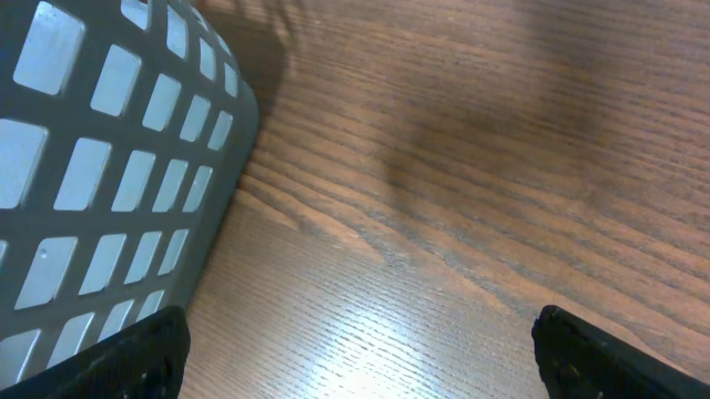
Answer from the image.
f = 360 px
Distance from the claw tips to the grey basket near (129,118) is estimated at 11 centimetres.
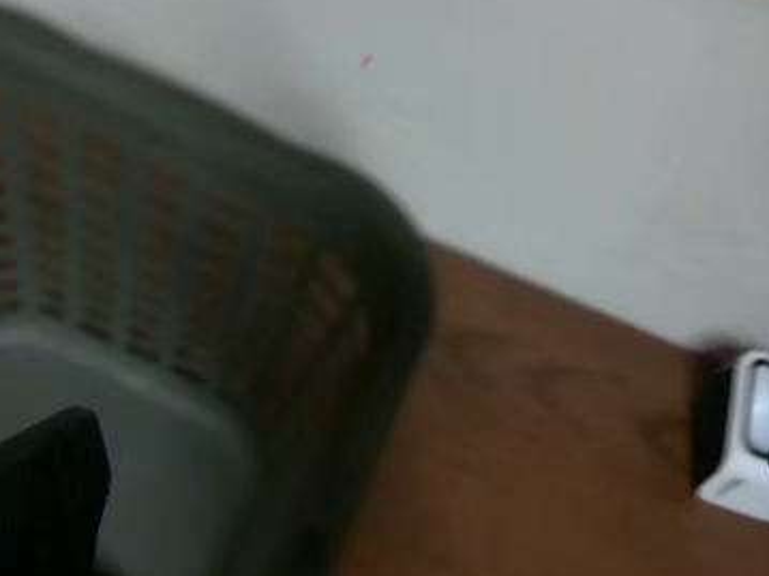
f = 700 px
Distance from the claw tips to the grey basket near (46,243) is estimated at 39 centimetres.
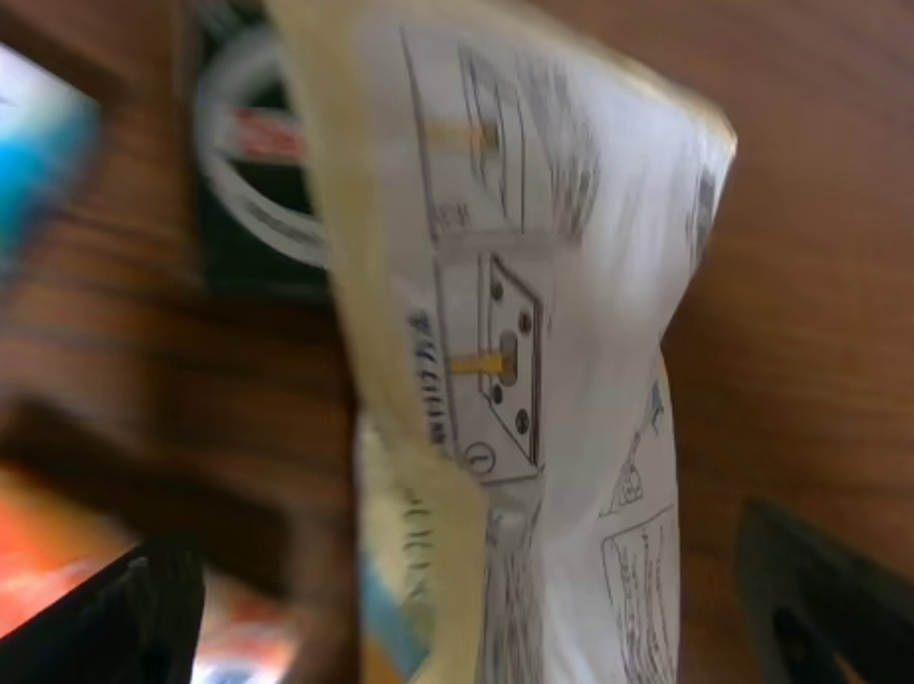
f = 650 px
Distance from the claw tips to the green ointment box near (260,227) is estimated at 8 centimetres.
